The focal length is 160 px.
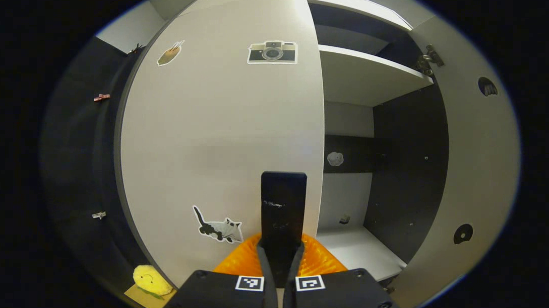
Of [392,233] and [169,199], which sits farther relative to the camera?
[392,233]

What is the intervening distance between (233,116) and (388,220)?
44.7cm

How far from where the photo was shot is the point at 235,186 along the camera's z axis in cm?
15.4

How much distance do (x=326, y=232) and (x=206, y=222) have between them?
0.423 m

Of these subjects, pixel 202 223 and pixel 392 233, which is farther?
pixel 392 233

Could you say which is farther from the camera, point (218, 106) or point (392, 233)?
point (392, 233)

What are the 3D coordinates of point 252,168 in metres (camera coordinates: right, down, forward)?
(-0.021, 0.016, 0.155)

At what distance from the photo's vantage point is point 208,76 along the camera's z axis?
0.500 ft

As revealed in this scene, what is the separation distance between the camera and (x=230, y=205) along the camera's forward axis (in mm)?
153

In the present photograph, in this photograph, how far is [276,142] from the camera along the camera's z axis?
0.155m

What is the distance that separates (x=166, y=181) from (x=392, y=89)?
0.440 meters

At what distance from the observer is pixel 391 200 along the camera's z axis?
1.052 feet

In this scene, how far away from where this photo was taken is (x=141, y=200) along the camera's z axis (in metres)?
0.155

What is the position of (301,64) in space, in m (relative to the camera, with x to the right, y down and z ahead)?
(0.030, -0.114, 0.152)

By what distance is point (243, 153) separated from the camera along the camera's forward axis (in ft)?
0.507

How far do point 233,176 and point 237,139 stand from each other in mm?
42

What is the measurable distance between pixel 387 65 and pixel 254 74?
0.698ft

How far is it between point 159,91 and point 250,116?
0.132m

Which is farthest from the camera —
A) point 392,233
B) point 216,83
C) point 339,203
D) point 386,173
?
point 339,203

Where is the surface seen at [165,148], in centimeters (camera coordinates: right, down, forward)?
(-12.4, -0.9, 15.3)

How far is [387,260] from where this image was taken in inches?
9.07

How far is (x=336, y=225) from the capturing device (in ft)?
1.478

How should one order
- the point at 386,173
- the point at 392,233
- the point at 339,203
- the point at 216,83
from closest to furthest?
the point at 216,83 < the point at 392,233 < the point at 386,173 < the point at 339,203
